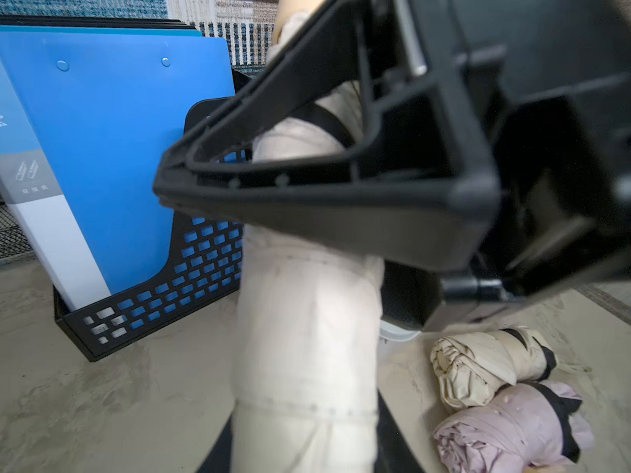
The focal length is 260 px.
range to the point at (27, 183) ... 8.9 in
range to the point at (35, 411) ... 11.5 in
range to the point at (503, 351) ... 13.5 in
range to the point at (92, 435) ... 11.1 in
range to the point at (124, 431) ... 11.3 in
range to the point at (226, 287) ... 16.0 in
